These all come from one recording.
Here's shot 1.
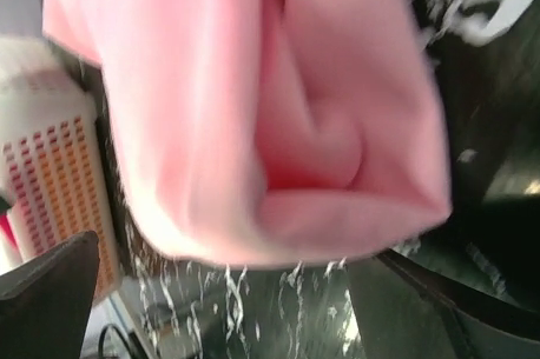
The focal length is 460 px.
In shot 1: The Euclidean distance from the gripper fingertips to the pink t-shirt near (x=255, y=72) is 6.0 cm.
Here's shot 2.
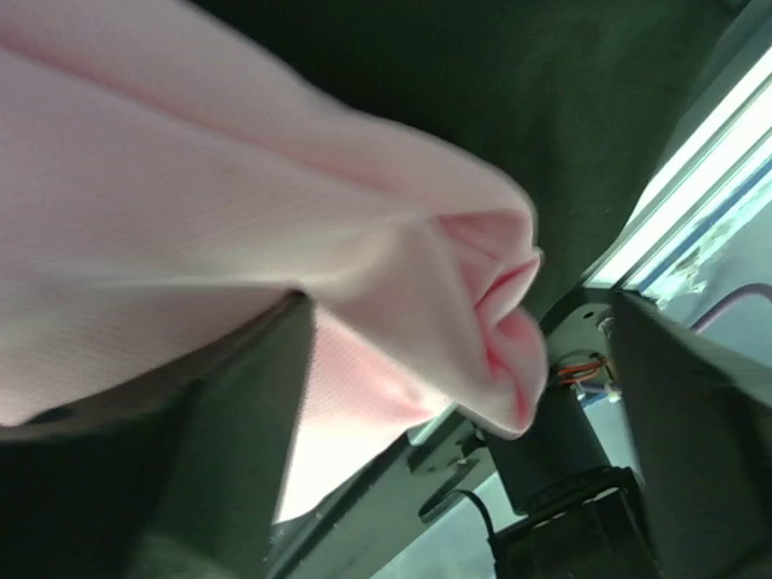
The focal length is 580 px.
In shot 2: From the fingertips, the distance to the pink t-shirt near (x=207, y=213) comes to 6.5 cm.
